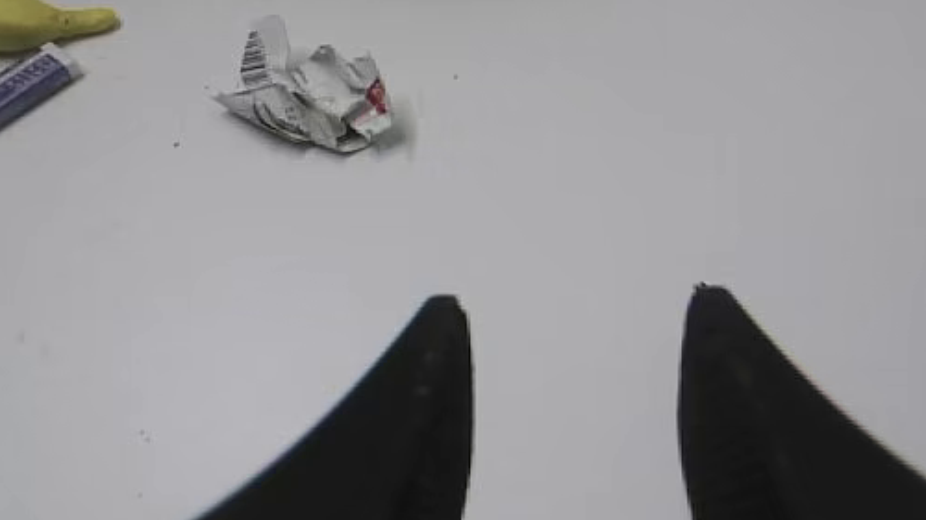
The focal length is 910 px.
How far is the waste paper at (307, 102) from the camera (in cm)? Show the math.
Actual size ≈ 4.7 cm
Edges: (292, 140), (331, 46)
Size in pixels = √((331 − 292)² + (140 − 46)²) = 102 px
Depth = focal length × actual size / size in pixels = 910 × 4.7 / 102 = 41.9 cm
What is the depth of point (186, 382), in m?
0.35
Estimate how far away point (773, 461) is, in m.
0.08
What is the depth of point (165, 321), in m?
0.36
